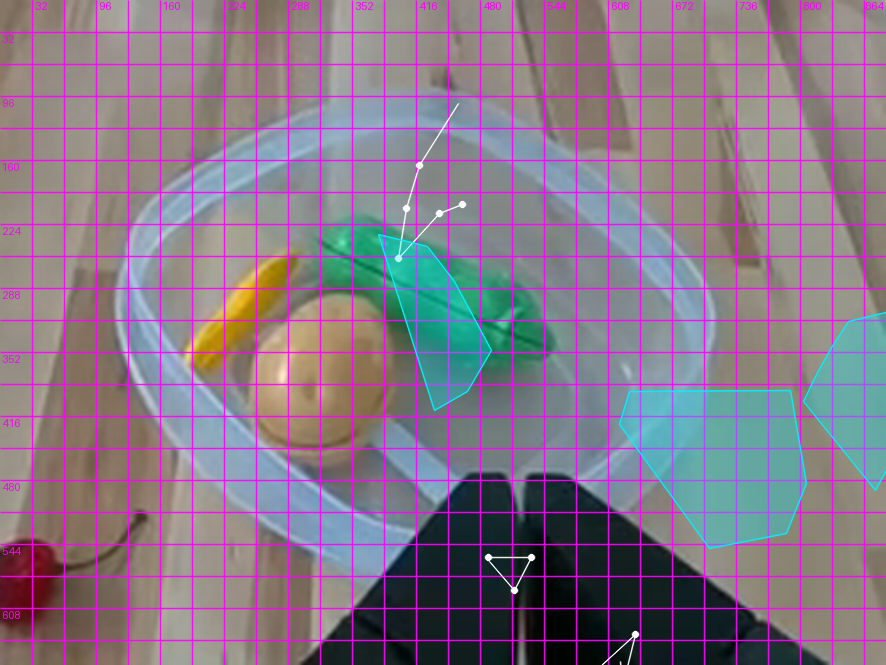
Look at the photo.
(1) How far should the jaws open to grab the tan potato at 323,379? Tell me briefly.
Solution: About 45 mm.
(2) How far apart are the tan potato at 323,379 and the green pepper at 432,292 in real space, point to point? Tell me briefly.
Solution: ~59 mm
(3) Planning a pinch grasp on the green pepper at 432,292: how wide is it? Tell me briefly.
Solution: Around 30 mm, I'd say.
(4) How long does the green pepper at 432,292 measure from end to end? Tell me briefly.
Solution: That's around 89 mm.
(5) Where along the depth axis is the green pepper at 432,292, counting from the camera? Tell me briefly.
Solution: About 388 mm.
